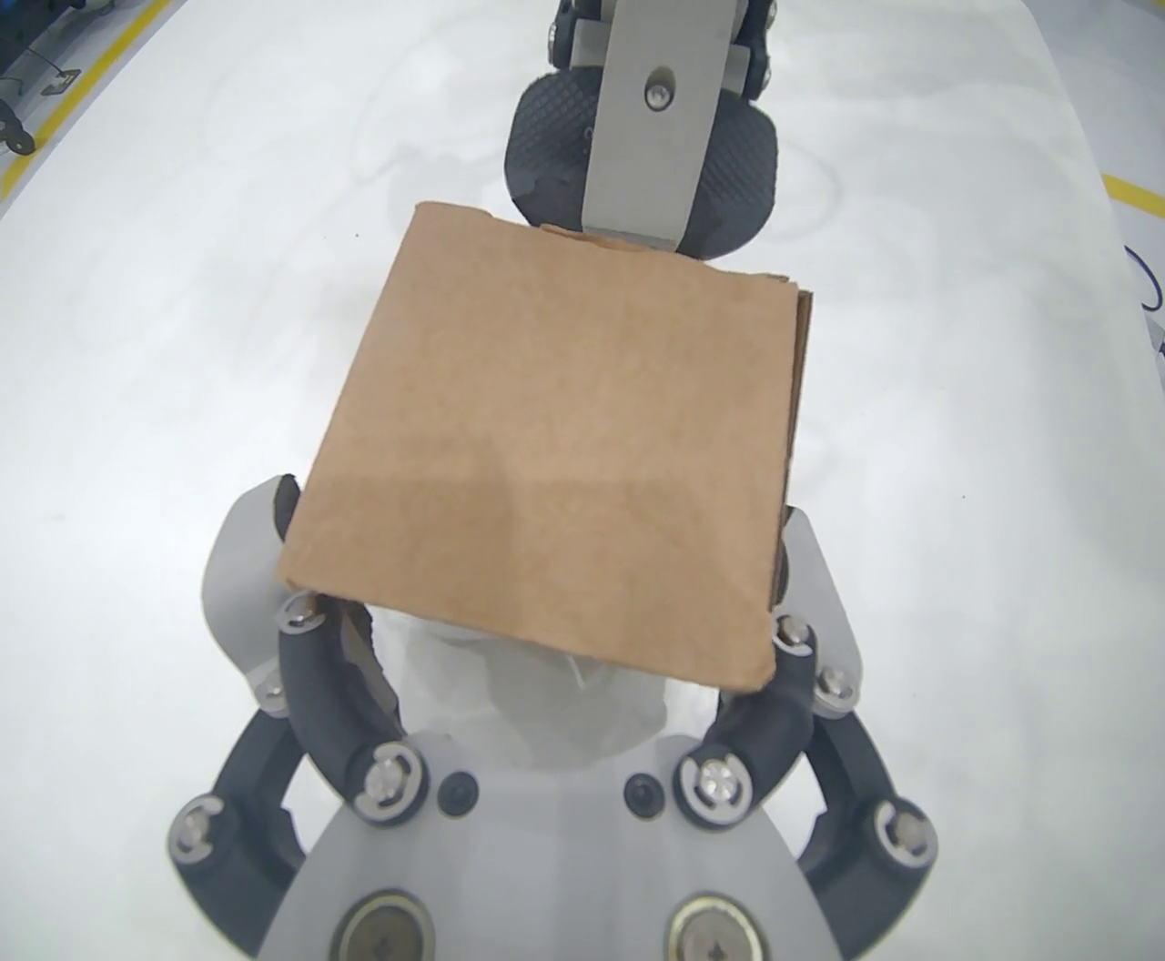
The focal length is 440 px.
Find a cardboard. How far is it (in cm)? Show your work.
Position in the image: (556, 449)
Opposite edges: (343, 390), (783, 490)
Span in the image = √((783 - 343)² + (490 - 390)²) = 451 px
Physical span ≈ 8.1 cm
Depth = focal length × physical span / span in the image = 440 × 8.1 / 451 = 7.9 cm
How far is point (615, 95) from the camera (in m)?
0.069
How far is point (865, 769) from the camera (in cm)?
7.1
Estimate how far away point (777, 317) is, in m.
0.084
